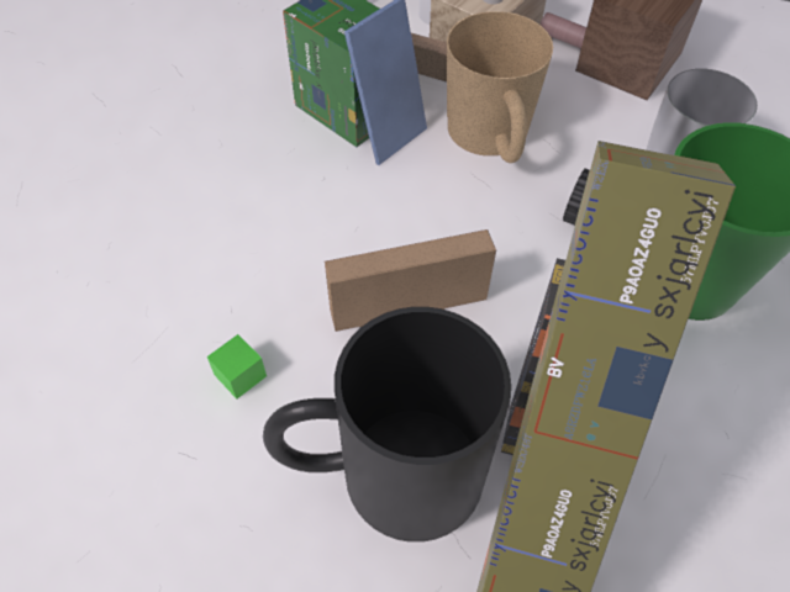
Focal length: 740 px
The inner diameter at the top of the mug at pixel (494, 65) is 7.0 cm.
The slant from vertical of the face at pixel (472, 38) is 4 degrees.
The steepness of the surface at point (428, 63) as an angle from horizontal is 90 degrees.
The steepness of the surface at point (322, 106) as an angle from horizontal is 90 degrees.
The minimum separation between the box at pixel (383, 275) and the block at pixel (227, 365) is 5.0 cm.
